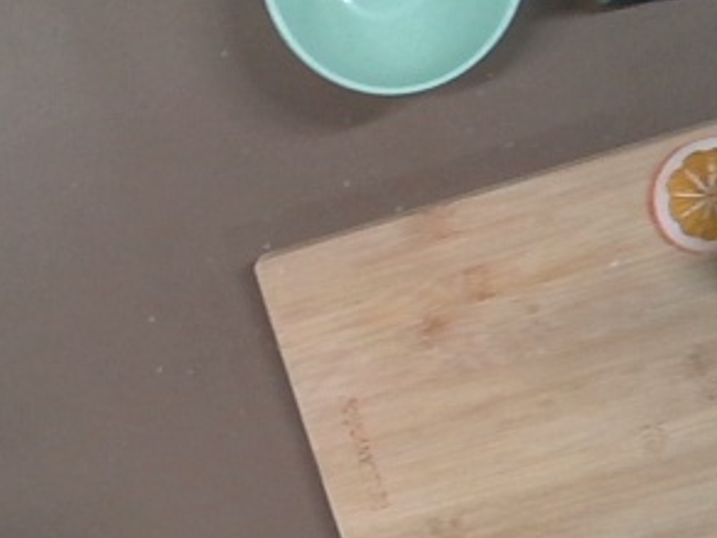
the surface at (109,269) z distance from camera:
51.2 cm
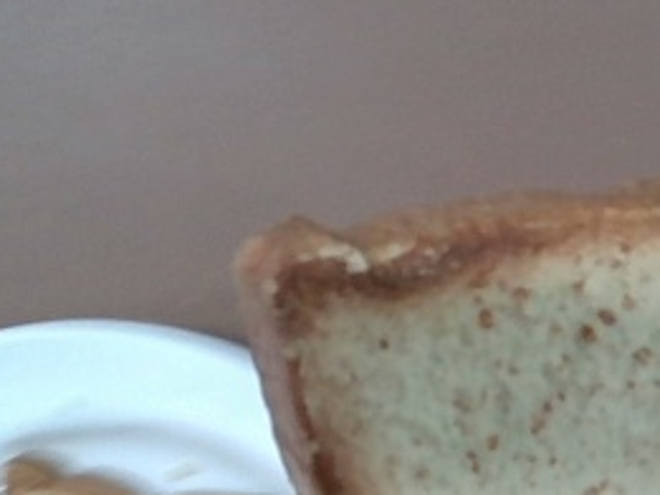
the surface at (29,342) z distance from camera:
30.1 cm
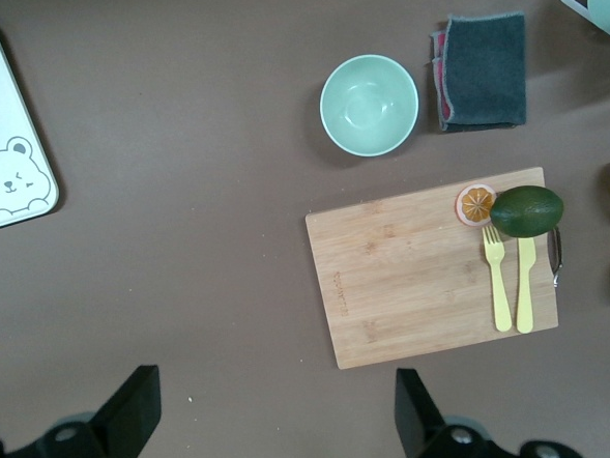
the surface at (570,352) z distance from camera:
59.7 cm
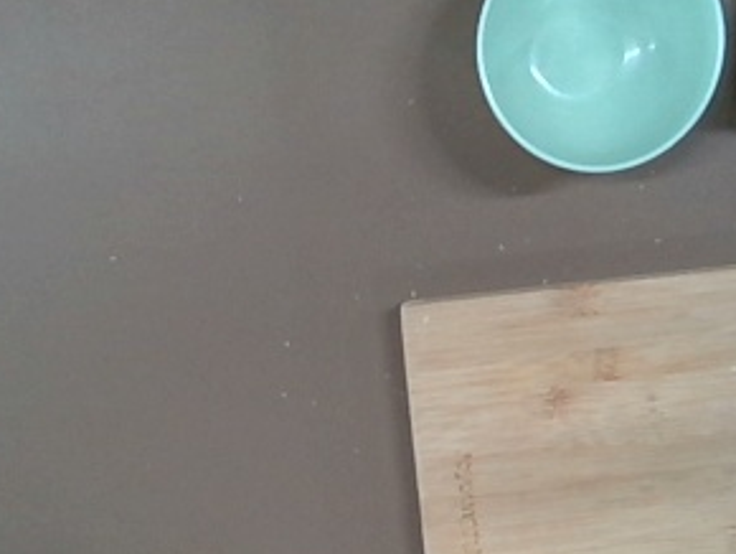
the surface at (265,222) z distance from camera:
54.4 cm
